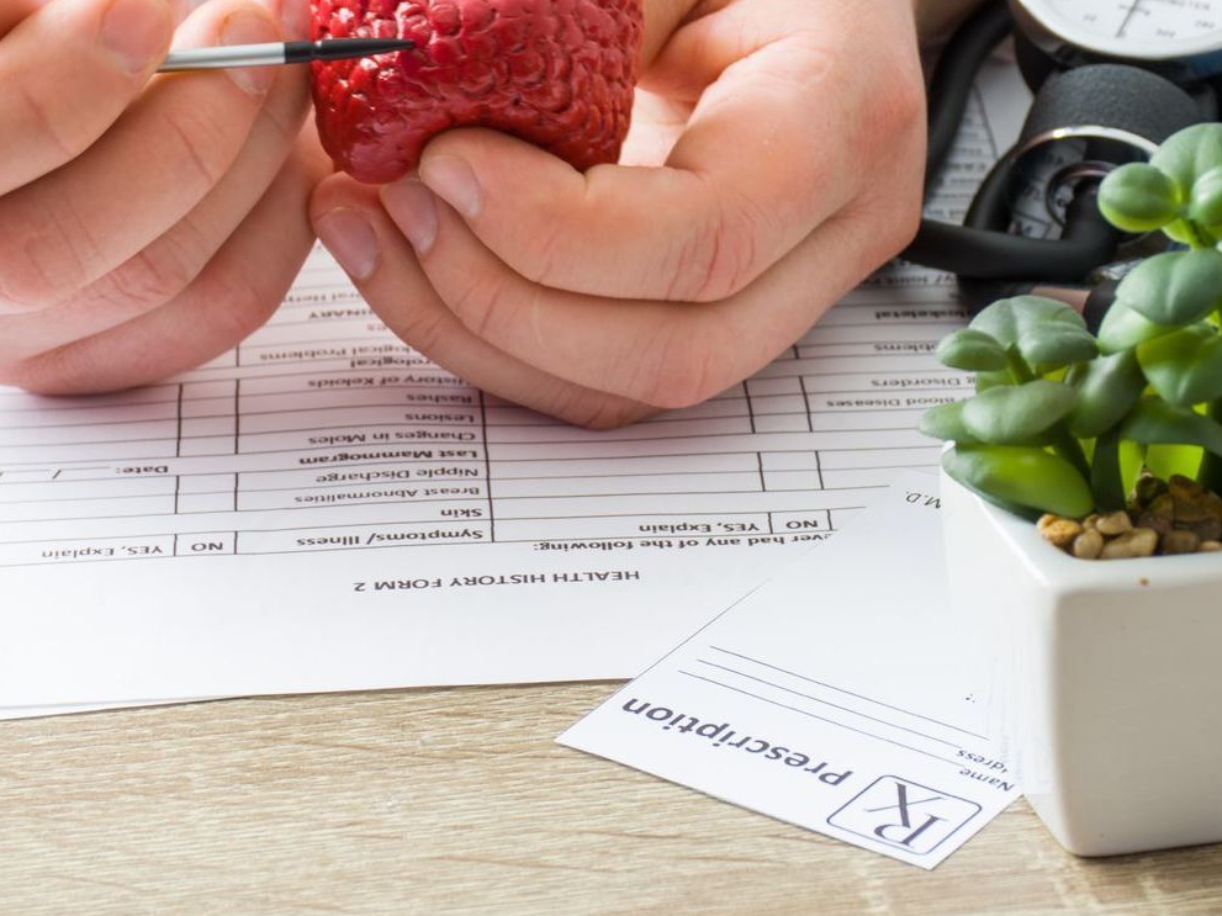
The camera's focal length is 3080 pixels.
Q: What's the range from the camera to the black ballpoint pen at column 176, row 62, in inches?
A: Maybe 22.6 inches.
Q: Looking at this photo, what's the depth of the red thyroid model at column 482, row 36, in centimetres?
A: 56.9 centimetres from the camera.
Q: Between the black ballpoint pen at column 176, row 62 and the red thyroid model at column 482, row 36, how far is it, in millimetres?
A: 57 millimetres
